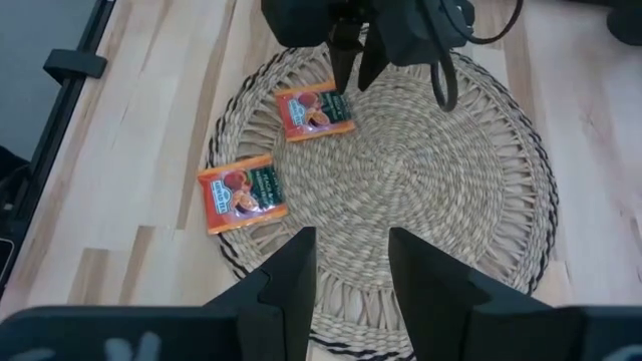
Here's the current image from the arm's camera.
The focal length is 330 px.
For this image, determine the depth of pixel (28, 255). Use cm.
29.1

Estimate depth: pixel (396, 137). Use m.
0.358

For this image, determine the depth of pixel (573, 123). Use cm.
39.5

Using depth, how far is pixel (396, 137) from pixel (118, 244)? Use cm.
29.5

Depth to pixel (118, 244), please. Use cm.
30.1

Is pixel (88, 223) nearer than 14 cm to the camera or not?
no

